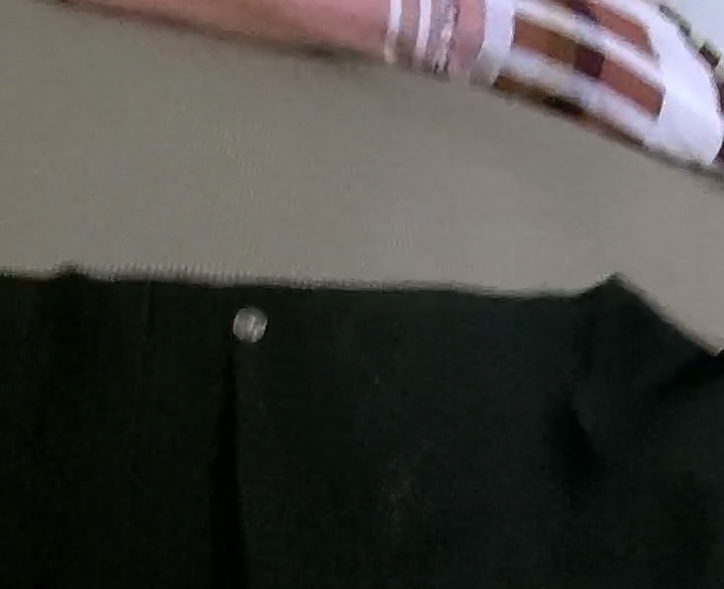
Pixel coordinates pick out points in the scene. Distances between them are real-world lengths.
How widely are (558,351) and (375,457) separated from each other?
110 mm

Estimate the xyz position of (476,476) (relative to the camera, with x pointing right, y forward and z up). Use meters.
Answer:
(0.038, 0.190, -0.057)

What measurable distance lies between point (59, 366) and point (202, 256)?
112 mm

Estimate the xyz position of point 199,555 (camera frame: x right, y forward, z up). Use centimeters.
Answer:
(-4.1, 14.2, -6.5)

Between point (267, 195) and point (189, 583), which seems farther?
point (267, 195)

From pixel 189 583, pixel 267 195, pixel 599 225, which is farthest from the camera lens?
pixel 599 225

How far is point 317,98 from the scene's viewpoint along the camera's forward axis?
41.5 centimetres

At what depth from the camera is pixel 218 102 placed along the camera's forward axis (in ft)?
1.237

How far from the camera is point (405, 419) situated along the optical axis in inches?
7.65

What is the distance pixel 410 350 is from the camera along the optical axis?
21.5 cm

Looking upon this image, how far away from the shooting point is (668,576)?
193 millimetres

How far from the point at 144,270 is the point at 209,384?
97mm

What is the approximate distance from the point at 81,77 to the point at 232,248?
0.203 m

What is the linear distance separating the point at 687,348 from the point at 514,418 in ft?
0.444

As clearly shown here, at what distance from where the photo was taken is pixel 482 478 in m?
0.190

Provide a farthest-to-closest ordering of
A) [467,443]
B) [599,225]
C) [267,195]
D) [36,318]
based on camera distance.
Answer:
[599,225], [267,195], [467,443], [36,318]

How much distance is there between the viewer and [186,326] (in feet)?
0.609

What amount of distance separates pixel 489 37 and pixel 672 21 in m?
0.317

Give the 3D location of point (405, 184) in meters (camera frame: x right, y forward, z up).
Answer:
(0.026, 0.358, 0.065)

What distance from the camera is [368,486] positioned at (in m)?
0.173

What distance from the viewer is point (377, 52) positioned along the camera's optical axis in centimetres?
46.3

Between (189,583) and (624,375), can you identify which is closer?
(189,583)

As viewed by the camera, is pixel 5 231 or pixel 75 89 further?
pixel 75 89
